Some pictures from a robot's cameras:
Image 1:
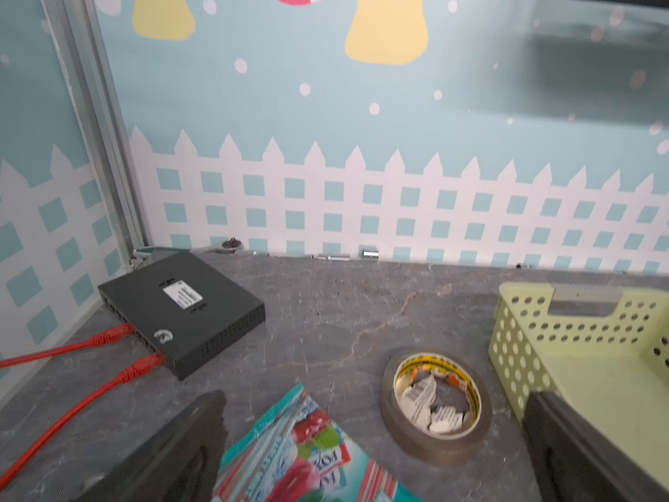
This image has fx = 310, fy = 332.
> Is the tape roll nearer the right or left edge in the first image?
Right
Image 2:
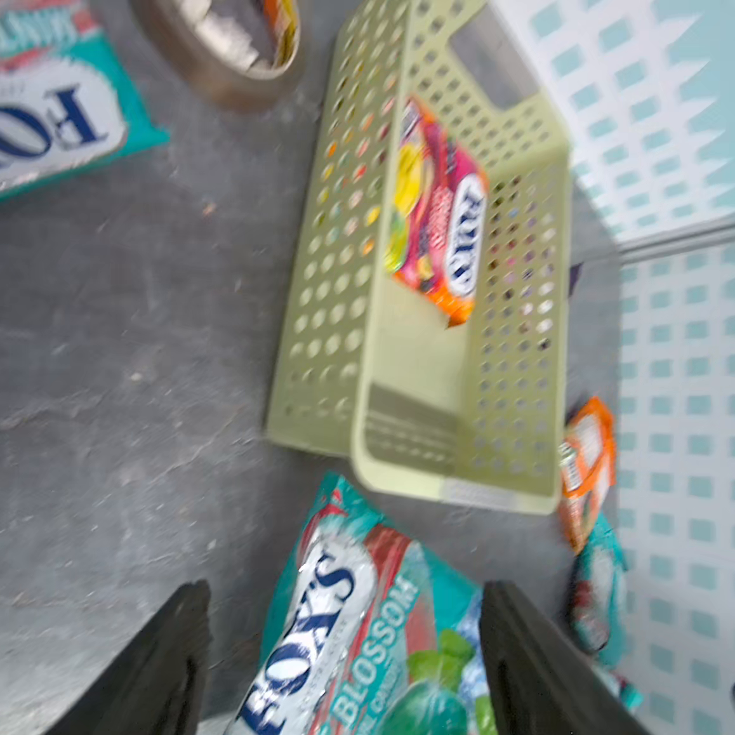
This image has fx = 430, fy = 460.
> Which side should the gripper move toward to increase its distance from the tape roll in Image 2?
Right
